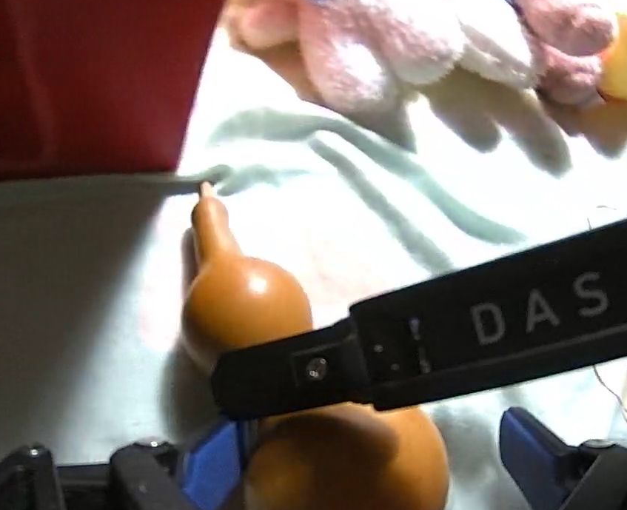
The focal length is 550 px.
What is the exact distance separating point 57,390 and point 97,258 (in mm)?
47

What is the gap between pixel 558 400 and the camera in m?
0.222

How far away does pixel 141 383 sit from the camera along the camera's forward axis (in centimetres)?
16.9

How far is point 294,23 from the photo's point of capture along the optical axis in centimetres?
23.7

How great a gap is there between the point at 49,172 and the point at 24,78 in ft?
0.159

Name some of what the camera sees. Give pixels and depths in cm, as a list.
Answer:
- red box (0, 11): 11.7 cm

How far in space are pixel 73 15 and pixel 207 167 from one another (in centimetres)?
9.0

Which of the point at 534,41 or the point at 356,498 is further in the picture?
the point at 534,41

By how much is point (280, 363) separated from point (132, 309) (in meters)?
0.085

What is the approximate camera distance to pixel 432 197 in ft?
0.779

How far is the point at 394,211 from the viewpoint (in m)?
0.225

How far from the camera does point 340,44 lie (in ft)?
0.742

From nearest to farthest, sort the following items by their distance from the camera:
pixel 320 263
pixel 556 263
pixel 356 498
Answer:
pixel 556 263 → pixel 356 498 → pixel 320 263

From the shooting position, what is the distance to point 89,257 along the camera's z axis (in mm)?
181

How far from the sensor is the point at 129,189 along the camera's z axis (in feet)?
0.641

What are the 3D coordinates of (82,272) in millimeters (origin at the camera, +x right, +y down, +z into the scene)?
(-79, 5, 178)

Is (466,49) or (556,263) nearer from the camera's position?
(556,263)

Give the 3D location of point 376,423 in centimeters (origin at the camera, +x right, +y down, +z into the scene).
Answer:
(1.5, 4.0, 12.9)
